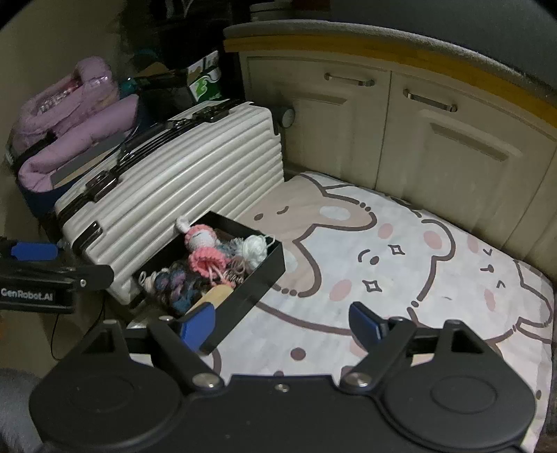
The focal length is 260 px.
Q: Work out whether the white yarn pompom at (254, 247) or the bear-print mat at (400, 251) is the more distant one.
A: the bear-print mat
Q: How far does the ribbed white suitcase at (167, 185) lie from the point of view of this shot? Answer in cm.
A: 38 cm
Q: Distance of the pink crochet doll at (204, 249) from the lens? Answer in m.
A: 0.39 m
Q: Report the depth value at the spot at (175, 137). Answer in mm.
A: 437 mm
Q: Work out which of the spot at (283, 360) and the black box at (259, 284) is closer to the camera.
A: the spot at (283, 360)
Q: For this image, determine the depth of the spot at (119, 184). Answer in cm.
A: 35 cm
